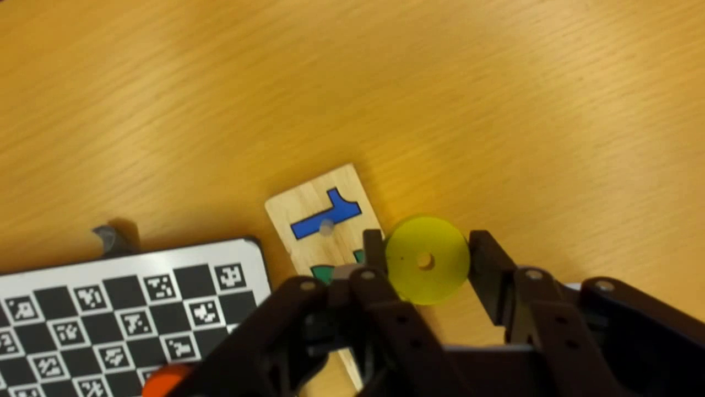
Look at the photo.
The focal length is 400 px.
In this picture, how far from the camera is the spot at pixel x=153, y=64?

Around 0.214 m.

whether the spot at pixel x=37, y=271 is farther from the viewer than the spot at pixel x=379, y=375

yes

How far would I have to move to get from the spot at pixel x=564, y=152 to the spot at pixel x=318, y=218 in a straight line?

Estimated: 0.141 m.

From the camera, how far is the spot at pixel x=318, y=218?

It's roughly 0.222 m from the lens.

